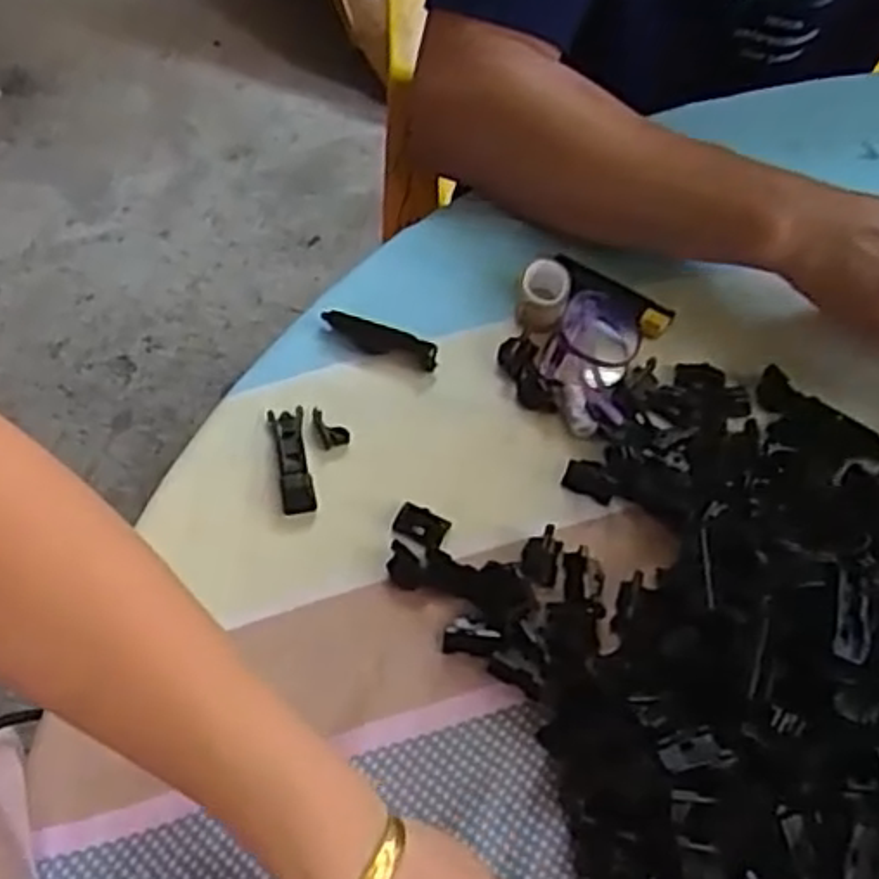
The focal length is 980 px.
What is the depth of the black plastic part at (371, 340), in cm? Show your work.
Edge pixels: (320, 317), (437, 354)
Actual size ≈ 7.3 cm
Size in the image = √((437 - 320)² + (354 - 317)²) = 123 px
Distance from the camera = focal length × actual size / size in the image = 980 × 7.3 / 123 = 58.2 cm
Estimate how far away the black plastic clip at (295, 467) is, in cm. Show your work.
Edge pixels: (284, 410), (299, 514)
Actual size ≈ 5.8 cm
Size in the image = √((299 - 284)² + (514 - 410)²) = 105 px
Distance from the camera = focal length × actual size / size in the image = 980 × 5.8 / 105 = 54.1 cm
